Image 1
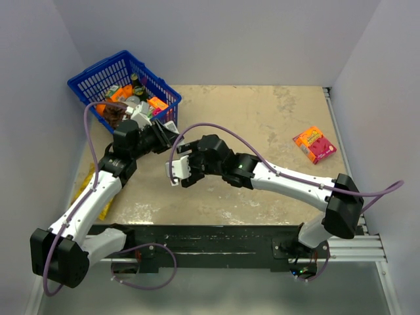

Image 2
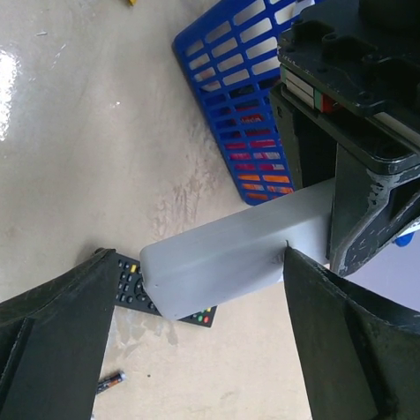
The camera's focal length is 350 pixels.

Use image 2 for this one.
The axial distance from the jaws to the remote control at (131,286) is 8.0 cm.
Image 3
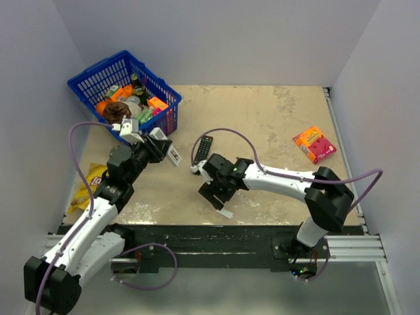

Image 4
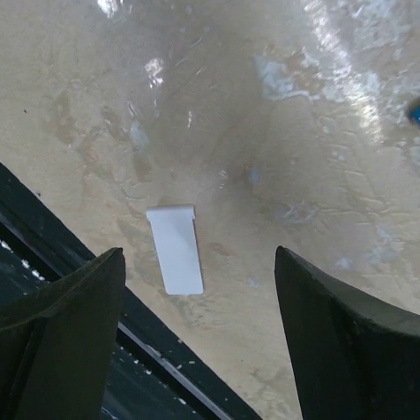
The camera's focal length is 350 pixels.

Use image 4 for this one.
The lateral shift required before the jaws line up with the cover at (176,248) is 1.4 cm to the left.
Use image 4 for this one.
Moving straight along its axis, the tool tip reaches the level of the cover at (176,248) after 3.2 cm.
